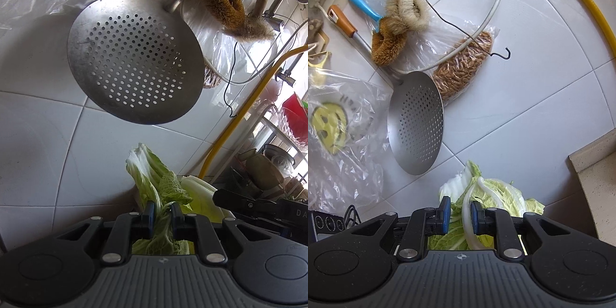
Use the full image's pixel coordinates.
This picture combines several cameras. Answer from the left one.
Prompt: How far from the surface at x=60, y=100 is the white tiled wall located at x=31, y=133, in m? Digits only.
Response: 0.068

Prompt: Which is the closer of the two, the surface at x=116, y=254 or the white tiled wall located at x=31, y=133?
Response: surface at x=116, y=254

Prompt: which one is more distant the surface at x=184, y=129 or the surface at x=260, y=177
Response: surface at x=260, y=177

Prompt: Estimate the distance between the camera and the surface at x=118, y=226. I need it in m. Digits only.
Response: 0.083

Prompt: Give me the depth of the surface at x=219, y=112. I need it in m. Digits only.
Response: 0.412

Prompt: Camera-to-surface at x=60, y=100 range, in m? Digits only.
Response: 0.215

